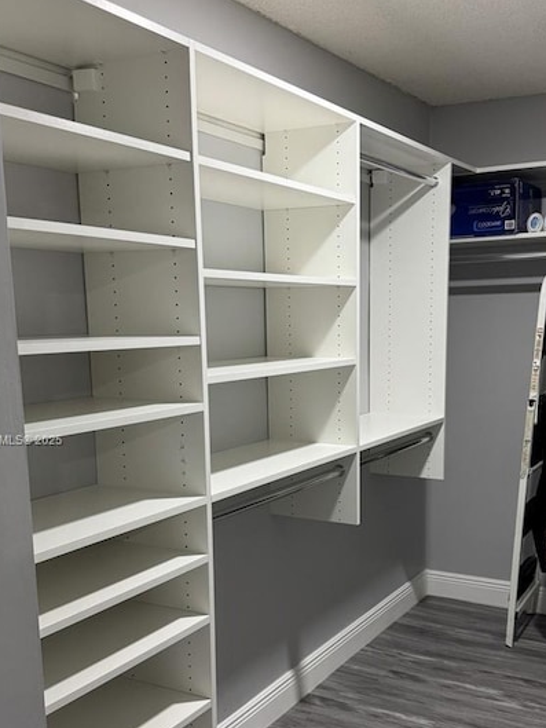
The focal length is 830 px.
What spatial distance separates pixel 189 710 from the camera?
6.75ft

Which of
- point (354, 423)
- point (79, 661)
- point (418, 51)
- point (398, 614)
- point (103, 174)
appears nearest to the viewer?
point (79, 661)

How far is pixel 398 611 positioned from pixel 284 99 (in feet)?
8.67

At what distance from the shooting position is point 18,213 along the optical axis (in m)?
2.09

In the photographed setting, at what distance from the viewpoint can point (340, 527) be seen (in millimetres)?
3581

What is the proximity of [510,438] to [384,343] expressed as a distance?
94 centimetres

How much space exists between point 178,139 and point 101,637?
3.98 feet

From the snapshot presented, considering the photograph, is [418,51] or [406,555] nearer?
[418,51]

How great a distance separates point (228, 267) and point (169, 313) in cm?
77

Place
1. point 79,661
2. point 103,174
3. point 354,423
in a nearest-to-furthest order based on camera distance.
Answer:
point 79,661, point 103,174, point 354,423

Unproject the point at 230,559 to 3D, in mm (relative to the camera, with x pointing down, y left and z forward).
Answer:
(682, 149, 2852)

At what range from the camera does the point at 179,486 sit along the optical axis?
83.5 inches

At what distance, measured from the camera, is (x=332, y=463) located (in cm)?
283

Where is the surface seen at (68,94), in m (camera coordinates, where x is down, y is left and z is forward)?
(-0.68, 0.52, 2.22)

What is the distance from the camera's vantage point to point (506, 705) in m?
3.17

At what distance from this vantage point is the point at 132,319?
2169mm

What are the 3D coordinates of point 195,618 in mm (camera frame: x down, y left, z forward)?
(653, 198, 2089)

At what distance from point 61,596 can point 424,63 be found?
268 centimetres

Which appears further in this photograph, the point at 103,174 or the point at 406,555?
the point at 406,555

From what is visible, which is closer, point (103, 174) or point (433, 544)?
point (103, 174)

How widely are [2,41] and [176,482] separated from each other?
110cm

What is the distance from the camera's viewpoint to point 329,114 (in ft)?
8.90

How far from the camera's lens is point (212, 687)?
6.92 ft
